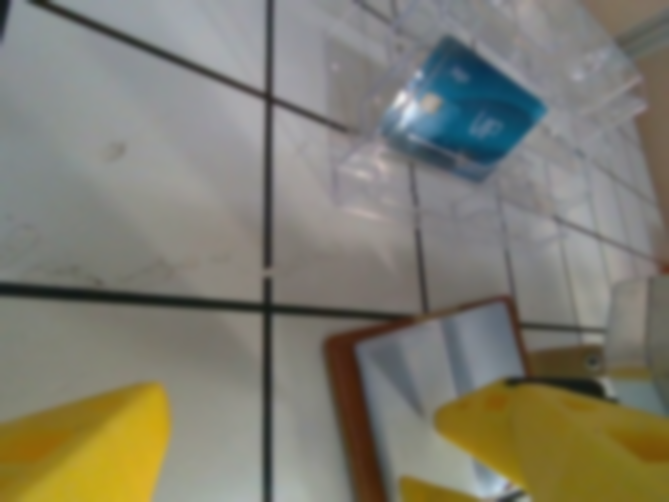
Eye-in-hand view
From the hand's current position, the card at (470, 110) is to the right.
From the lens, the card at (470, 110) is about 0.199 meters away.
